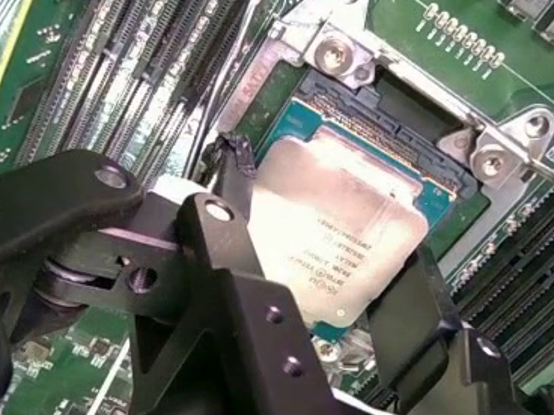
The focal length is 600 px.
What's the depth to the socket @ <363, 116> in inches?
5.8 inches.

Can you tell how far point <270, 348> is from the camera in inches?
3.1 inches.

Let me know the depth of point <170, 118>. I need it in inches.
5.9 inches.

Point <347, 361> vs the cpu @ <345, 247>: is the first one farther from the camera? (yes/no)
Yes.

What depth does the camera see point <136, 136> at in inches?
6.0 inches.

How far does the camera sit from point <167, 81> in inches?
5.8 inches.

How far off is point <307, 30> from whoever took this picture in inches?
5.5 inches.

